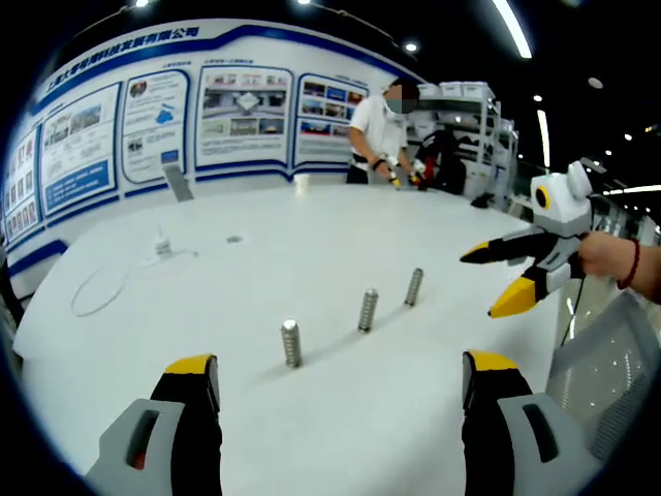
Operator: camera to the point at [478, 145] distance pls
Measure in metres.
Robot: 1.669 m
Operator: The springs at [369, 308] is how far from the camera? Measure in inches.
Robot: 9.4 in
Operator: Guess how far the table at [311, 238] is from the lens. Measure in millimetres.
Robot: 501 mm
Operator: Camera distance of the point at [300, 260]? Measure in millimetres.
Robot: 399 mm
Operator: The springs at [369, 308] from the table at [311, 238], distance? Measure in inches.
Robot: 11.6 in
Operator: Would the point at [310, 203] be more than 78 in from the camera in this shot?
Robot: no
